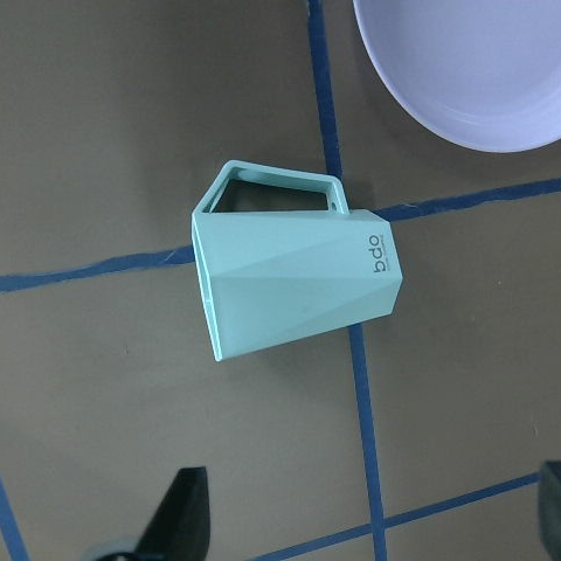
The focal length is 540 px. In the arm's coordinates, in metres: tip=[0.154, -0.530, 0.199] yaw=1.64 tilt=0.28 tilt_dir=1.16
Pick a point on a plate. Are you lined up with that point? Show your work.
Plate: at (497, 75)
Going straight down, the gripper lands at: (290, 335)
Offset right in the image ≈ 0.151 m
Offset up in the image ≈ 0.138 m
Image right, in the arm's axes = (cos(yaw), sin(yaw)) = (cos(1.64), sin(1.64)) = (-0.069, 0.998)
Image up, in the arm's axes = (-sin(yaw), cos(yaw)) = (-0.998, -0.069)
Move = offset right * image right + offset up * image up = 0.151 * (-0.069, 0.998) + 0.138 * (-0.998, -0.069) = (-0.148, 0.141) m
Goal = tip + move = (0.154, -0.530) + (-0.148, 0.141) = (0.006, -0.389) m
Length of the move = sqrt((-0.148)^2 + 0.141^2) = 0.204 m
Lined up (within 0.02 m)? 0.204 >= 0.02, so no
